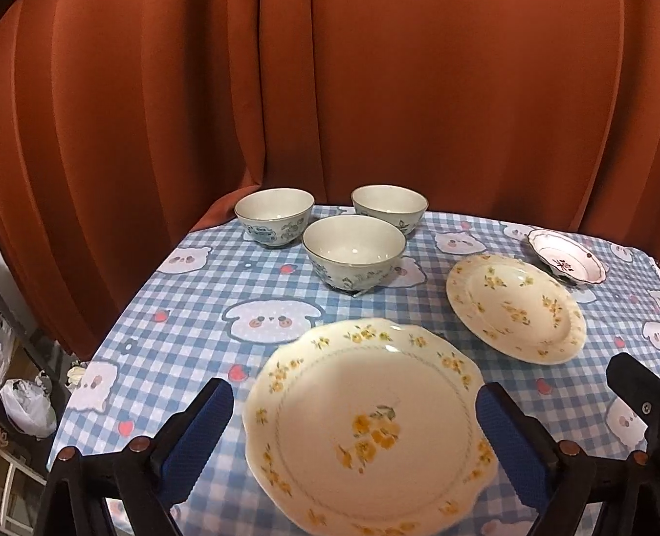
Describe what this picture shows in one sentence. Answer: Black and blue gripper fingers reach over a table with a blue checkered cloth, which holds three bowls, two plates with yellow flowers and a small dish in front of a rust-orange curtain.
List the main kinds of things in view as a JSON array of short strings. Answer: ["bowls", "floral plates", "small dish", "checkered tablecloth", "curtain", "white plastic bag", "gripper fingers"]
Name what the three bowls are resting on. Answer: A blue and white checkered tablecloth
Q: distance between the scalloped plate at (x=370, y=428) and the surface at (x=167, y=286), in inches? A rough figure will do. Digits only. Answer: 14
